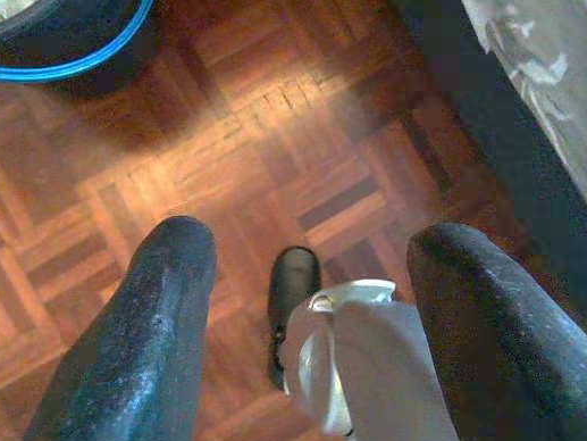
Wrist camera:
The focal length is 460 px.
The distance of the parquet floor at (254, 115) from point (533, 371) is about six hundred nineteen millimetres.
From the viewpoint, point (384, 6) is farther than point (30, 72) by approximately two hundred fifty-one millimetres.
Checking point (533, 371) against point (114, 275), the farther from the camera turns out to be point (114, 275).
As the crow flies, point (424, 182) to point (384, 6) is two hundred fifty-nine millimetres.
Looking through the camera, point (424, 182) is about six hundred sixty millimetres away.
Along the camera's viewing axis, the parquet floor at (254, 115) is six hundred forty-nine millimetres out.
